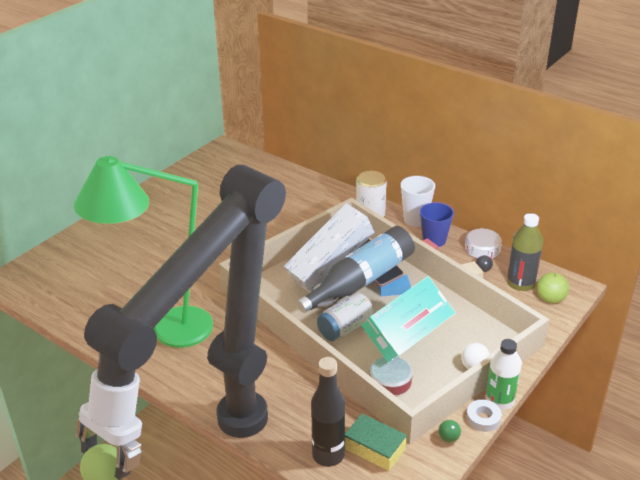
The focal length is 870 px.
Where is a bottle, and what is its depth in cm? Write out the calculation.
Pixel: (328, 417)
Opposite edges: (311, 412), (344, 412)
Size in pixels = 344 − 311 = 33 px
True size ≈ 5.7 cm
Depth = focal length × true size ÷ size in pixels = 870 × 5.7 ÷ 33 = 150.3 cm
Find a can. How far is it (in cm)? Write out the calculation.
Pixel: (483, 243)
Opposite edges: (465, 242), (500, 244)
Size in pixels = √((500 − 465)² + (244 − 242)²) = 35 px
True size ≈ 8.2 cm
Depth = focal length × true size ÷ size in pixels = 870 × 8.2 ÷ 35 = 203.8 cm
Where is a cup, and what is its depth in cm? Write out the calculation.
Pixel: (436, 222)
Opposite edges: (421, 219), (449, 227)
Size in pixels = √((449 − 421)² + (227 − 219)²) = 29 px
True size ≈ 6.9 cm
Depth = focal length × true size ÷ size in pixels = 870 × 6.9 ÷ 29 = 207.0 cm
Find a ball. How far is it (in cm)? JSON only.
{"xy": [449, 431], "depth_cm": 160.2}
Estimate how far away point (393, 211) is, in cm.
223.9
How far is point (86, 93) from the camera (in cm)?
209.4
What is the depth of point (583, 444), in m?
2.579
